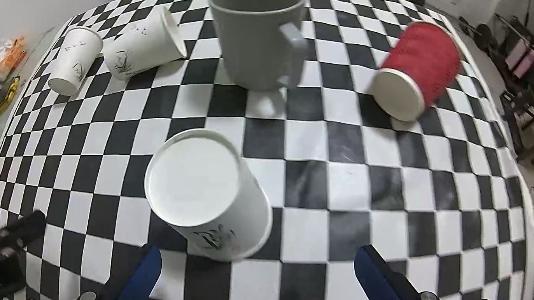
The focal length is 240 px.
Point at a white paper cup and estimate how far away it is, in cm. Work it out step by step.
Location: (201, 187)
Opposite edges: (177, 230), (245, 162)
Size in pixels = √((245 − 177)² + (230 − 162)²) = 96 px
Actual size ≈ 4.8 cm
Distance = focal length × actual size ÷ size in pixels = 240 × 4.8 ÷ 96 = 12.0 cm
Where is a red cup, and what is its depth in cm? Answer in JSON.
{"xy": [422, 64], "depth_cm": 17.4}
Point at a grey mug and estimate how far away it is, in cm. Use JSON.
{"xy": [251, 35], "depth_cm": 16.9}
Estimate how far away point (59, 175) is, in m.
0.223
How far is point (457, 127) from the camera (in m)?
0.223
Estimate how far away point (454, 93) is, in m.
0.241
